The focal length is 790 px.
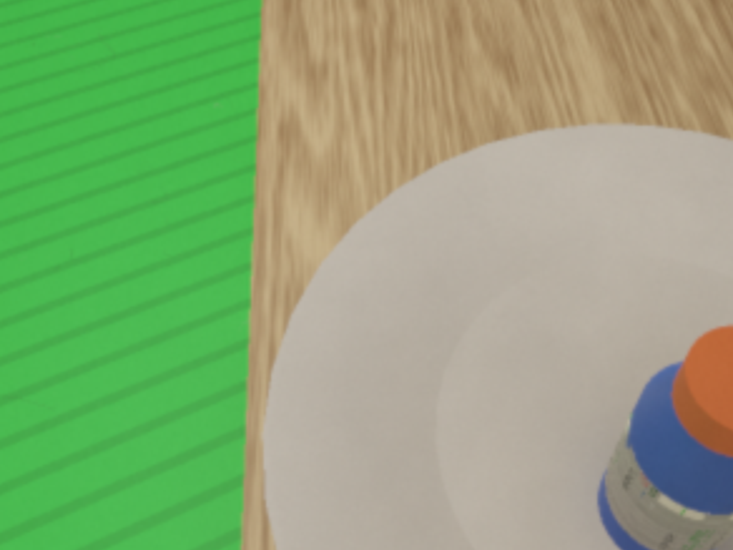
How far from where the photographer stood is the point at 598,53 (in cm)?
39.4

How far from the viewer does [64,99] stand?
0.401 m

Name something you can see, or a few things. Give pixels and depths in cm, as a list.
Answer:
- plate (518, 410): 27.9 cm
- bottle (704, 448): 18.7 cm

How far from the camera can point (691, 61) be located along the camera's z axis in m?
0.387

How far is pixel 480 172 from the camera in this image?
12.85 inches

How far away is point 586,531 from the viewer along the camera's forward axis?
9.91 inches

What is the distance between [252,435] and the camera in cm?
28.6

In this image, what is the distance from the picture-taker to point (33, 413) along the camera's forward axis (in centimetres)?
30.1
